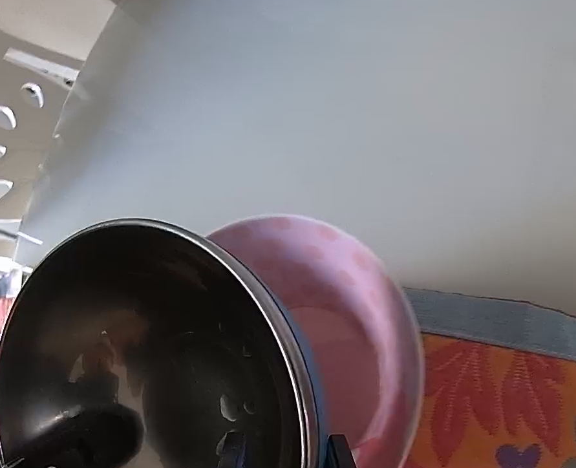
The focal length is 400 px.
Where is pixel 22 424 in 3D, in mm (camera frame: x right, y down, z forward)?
(-112, 72, 126)

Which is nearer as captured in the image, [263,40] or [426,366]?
[426,366]

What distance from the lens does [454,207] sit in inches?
8.01

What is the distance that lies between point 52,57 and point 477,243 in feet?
2.257

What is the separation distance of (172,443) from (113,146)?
37.1 cm

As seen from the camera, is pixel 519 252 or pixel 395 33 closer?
pixel 519 252

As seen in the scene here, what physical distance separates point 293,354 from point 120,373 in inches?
3.35

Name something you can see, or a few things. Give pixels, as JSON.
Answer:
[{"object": "pink dotted bowl", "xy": [337, 300]}]

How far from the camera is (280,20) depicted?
1.197ft

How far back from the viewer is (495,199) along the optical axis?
0.194 metres

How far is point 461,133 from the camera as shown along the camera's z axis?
21.9 cm

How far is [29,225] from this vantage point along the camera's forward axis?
1.508 ft

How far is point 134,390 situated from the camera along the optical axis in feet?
0.474

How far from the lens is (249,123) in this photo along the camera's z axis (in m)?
0.314

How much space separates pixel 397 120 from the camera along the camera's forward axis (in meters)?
0.245

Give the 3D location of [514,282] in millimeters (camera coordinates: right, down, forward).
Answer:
(109, 17, 170)

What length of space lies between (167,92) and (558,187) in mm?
376

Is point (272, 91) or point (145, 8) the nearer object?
point (272, 91)
